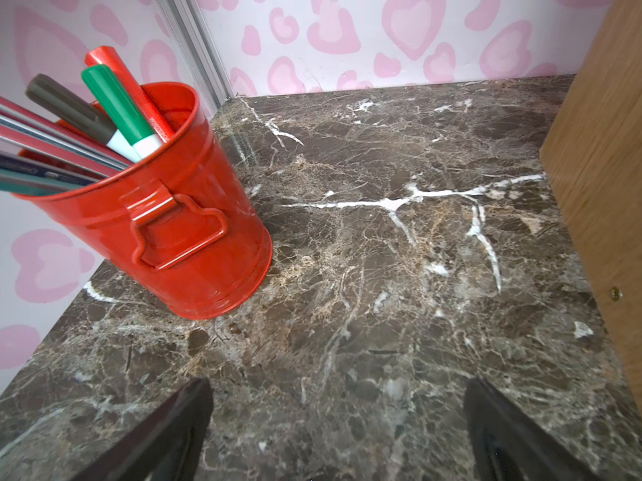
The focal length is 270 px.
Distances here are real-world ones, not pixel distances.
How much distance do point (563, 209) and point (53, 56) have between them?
45.1cm

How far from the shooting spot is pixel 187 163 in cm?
13.2

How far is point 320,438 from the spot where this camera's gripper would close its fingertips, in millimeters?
70

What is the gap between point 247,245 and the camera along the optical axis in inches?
7.32

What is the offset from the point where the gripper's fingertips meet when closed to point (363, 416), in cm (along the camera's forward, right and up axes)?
(5.1, 1.8, -4.0)

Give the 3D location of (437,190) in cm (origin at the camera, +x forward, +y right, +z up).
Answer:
(22.9, 10.2, 4.1)

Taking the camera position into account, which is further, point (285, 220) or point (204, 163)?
point (285, 220)

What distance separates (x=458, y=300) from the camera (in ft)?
0.562

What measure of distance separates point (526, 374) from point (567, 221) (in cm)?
11.3

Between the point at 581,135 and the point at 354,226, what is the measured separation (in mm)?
167

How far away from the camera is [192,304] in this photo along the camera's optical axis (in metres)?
0.186

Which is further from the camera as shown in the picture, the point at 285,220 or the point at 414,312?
the point at 285,220

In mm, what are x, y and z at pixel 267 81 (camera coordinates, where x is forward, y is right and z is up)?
(419, -81, 228)

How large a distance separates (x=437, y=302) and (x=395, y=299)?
0.027 metres

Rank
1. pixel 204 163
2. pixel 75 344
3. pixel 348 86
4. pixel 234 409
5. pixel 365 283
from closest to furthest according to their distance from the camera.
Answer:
pixel 204 163, pixel 234 409, pixel 365 283, pixel 75 344, pixel 348 86

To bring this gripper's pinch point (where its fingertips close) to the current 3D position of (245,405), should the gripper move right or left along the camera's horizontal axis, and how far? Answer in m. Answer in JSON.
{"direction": "left", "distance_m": 0.050}

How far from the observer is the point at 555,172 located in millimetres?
202

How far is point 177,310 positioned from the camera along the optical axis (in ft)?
0.662

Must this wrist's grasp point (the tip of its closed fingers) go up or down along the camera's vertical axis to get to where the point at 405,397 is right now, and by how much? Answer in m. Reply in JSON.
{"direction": "down", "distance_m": 0.031}

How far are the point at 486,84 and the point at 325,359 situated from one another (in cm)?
34.1

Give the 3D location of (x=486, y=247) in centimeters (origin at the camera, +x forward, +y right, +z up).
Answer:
(18.8, 12.0, -0.5)

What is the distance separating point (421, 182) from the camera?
0.782 feet

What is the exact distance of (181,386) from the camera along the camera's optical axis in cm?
17.8

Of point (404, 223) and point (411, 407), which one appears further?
point (404, 223)

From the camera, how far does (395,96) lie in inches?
13.00

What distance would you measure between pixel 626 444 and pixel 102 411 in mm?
287

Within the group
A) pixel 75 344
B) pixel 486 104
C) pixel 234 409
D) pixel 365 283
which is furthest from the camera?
pixel 486 104
